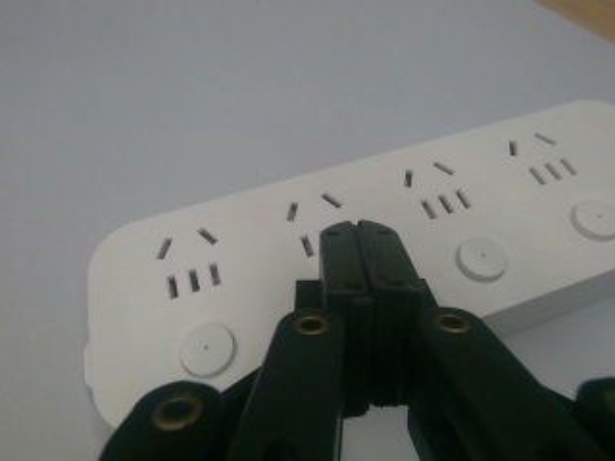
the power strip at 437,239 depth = 13.0 cm
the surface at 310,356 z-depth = 6.4 cm
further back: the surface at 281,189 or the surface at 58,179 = the surface at 58,179
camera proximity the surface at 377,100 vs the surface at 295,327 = the surface at 295,327
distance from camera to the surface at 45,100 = 22.2 cm
